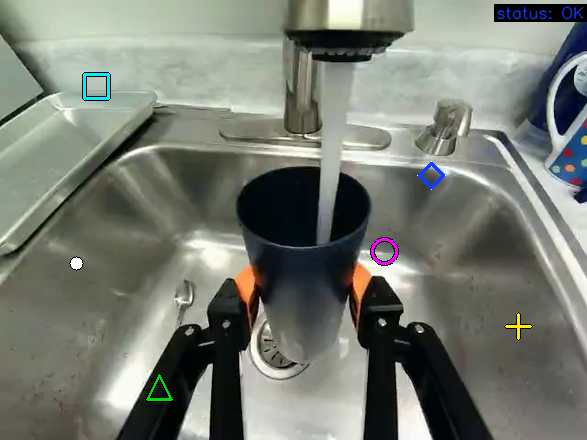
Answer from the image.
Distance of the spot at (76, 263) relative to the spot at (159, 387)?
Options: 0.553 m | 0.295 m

0.295 m

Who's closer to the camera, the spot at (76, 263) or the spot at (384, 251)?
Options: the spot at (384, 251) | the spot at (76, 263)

the spot at (76, 263)

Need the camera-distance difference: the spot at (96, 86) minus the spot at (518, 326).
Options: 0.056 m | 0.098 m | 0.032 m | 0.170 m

0.170 m

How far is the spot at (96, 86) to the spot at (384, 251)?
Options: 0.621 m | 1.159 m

0.621 m

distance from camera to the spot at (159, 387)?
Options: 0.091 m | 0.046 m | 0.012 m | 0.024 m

0.091 m

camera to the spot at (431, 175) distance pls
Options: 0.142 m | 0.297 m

0.297 m

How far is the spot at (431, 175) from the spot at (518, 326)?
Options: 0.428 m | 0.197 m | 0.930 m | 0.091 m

0.197 m

